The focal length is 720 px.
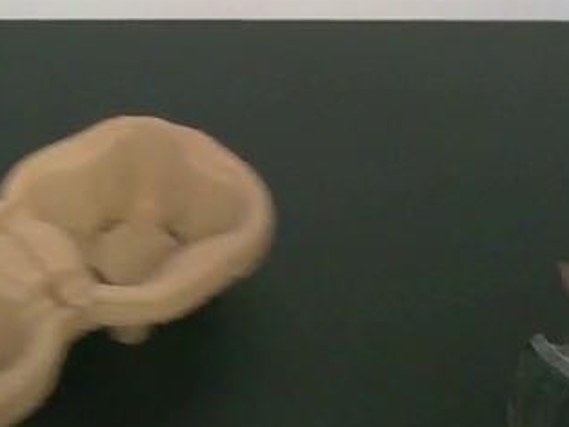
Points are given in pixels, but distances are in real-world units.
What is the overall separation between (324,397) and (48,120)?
9.56 inches

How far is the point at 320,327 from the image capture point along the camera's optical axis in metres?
0.35

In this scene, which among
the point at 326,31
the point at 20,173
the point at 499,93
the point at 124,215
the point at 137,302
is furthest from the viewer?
the point at 326,31

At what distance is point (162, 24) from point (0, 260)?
30.6 centimetres

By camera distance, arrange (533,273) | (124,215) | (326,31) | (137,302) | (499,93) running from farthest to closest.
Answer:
(326,31), (499,93), (533,273), (124,215), (137,302)

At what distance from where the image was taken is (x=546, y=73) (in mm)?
531

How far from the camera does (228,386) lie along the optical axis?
0.32 m

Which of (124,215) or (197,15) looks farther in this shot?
(197,15)

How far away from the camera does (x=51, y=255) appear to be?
0.927ft

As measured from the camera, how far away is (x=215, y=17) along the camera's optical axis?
1.867ft

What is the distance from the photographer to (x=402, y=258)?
38.4cm

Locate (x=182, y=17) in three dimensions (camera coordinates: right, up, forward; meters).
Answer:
(-0.082, 0.160, 0.564)

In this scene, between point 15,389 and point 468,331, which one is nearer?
point 15,389

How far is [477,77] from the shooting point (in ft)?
1.70

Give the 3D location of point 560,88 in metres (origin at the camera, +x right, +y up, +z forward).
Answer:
(0.191, 0.089, 0.519)

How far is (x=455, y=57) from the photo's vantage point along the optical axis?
53.8cm

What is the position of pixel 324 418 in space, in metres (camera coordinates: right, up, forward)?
(0.016, -0.085, 0.312)

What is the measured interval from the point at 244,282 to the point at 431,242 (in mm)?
105

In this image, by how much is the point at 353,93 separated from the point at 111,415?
0.915 ft

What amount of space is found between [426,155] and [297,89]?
0.324 ft

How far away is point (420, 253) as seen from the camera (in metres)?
0.39

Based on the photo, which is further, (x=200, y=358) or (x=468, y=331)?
(x=468, y=331)

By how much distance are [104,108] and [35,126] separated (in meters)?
0.05
